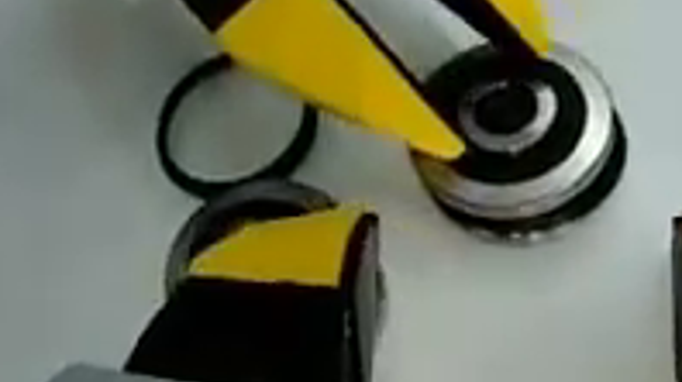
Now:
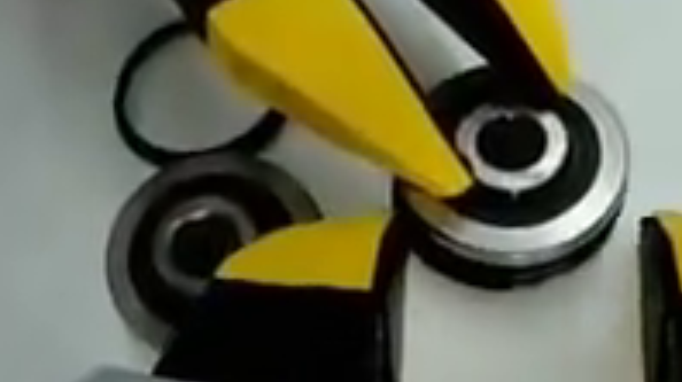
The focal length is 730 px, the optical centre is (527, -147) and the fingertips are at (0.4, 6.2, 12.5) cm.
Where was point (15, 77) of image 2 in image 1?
[68, 129]
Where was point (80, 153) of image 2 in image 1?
[138, 195]
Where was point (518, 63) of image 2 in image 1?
[503, 36]
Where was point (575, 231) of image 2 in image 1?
[570, 179]
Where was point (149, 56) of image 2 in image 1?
[190, 91]
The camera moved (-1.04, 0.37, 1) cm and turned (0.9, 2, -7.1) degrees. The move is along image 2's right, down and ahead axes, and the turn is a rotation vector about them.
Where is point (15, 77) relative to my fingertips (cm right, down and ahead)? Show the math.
Same point in image 1: (68, 129)
Lens distortion: too large to triangulate
Depth by eye ≈ 14.5 cm
Right of the camera ≈ -12.9 cm
Down from the camera ≈ 5.7 cm
From the fingertips = (right, down, depth) - fingertips = (-12.9, 5.7, 14.5) - (0.4, 6.2, 12.5) = (-13.3, -0.5, 2.0) cm
If I closed now, would that point be between the fingertips? no
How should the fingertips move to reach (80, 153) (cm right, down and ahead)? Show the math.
Same point in image 1: (138, 195)
Lens distortion: too large to triangulate
Depth by eye ≈ 13.1 cm
Right of the camera ≈ -10.0 cm
Down from the camera ≈ 6.7 cm
From the fingertips = (right, down, depth) - fingertips = (-10.0, 6.7, 13.1) - (0.4, 6.2, 12.5) = (-10.4, 0.5, 0.6) cm
If I closed now, would that point be between the fingertips? no
